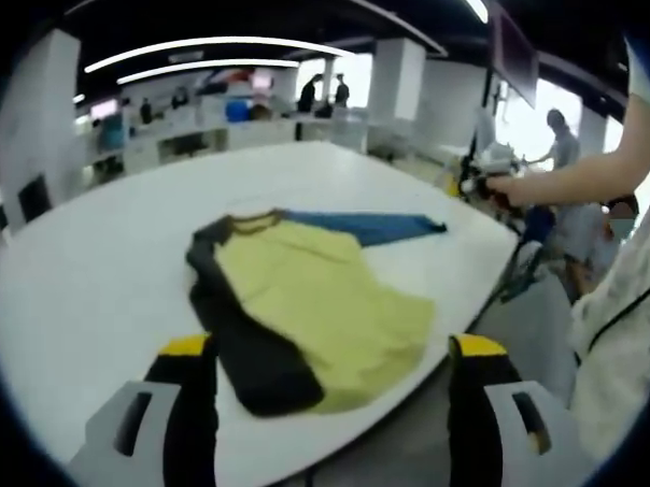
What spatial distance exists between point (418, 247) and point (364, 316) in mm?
241

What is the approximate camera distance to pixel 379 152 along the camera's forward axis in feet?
11.737

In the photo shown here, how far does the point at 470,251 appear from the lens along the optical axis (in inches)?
19.05

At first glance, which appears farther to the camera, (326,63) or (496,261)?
(326,63)

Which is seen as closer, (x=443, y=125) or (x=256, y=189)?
(x=256, y=189)

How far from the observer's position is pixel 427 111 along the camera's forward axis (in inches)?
172.57

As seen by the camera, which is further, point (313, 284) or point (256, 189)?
point (256, 189)

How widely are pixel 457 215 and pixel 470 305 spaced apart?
15.52 inches

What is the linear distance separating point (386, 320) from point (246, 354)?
19.5 cm

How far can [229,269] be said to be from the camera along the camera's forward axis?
32.6cm

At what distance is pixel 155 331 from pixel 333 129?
93.43 inches

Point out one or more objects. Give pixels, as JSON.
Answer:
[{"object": "white bench", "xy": [84, 282]}]

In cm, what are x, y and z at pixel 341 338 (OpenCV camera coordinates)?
(2.1, 12.3, 28.0)

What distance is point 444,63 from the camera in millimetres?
3461

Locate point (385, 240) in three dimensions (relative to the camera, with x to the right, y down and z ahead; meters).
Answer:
(0.132, -0.007, 0.485)

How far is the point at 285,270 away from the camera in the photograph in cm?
38.1

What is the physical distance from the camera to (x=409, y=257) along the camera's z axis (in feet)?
1.464

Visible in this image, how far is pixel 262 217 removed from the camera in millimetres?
503
